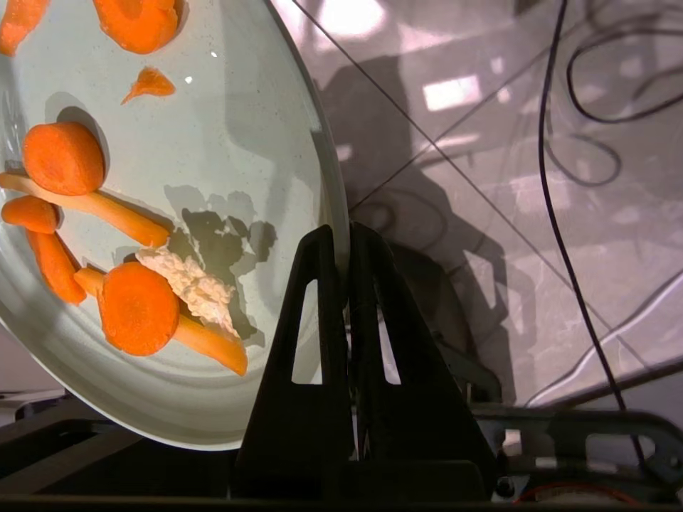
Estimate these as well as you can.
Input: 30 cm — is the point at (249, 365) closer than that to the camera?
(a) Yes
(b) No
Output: (a) Yes
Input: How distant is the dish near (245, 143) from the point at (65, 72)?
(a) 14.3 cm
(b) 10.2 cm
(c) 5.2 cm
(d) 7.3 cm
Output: (d) 7.3 cm
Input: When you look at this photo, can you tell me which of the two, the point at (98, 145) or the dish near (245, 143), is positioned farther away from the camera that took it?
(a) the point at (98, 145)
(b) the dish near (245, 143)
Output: (a) the point at (98, 145)
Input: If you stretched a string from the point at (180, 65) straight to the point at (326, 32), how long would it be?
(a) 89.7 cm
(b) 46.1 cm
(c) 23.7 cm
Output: (b) 46.1 cm
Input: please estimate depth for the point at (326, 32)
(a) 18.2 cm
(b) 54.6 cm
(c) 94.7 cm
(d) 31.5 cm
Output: (b) 54.6 cm
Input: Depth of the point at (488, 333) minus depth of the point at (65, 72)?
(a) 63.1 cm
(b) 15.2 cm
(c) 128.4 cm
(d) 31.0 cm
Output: (a) 63.1 cm
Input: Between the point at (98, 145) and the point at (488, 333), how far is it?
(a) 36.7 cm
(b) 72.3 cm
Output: (b) 72.3 cm
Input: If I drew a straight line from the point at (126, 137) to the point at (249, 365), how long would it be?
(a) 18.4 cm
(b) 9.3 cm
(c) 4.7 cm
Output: (b) 9.3 cm
